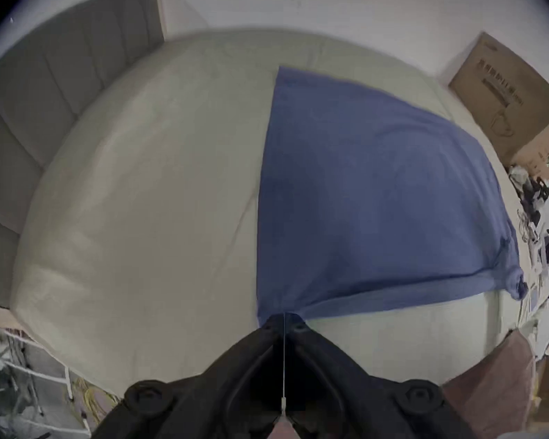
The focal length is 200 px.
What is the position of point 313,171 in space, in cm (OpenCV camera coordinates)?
(5.0, -6.2, 24.7)

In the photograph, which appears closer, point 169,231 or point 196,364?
point 196,364

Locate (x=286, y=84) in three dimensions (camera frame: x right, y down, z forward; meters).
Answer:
(0.022, -0.279, 0.346)

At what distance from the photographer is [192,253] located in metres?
0.193

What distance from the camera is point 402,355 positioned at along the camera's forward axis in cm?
16.5

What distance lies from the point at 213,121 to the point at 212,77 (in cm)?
17.8

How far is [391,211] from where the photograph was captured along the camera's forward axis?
232 mm

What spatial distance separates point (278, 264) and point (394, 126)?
14.07 inches

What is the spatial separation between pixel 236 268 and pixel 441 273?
0.270m

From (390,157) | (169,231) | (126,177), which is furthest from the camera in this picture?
(390,157)

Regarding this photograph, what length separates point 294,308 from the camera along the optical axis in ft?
0.584

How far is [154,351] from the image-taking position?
0.480 ft

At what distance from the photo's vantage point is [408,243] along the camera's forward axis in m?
0.214

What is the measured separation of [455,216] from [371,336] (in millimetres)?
256

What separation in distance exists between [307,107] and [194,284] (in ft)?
1.060

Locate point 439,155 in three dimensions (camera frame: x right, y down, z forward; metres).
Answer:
(0.347, -0.145, 0.309)

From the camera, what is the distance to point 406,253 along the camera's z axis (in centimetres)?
20.8

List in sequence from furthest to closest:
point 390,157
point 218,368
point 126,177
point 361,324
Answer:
point 390,157 → point 126,177 → point 361,324 → point 218,368

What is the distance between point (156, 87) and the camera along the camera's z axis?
0.340 metres

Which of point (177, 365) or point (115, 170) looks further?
point (115, 170)

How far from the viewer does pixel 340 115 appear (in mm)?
310

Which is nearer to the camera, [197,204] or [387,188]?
[197,204]

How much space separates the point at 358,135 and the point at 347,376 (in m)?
0.330
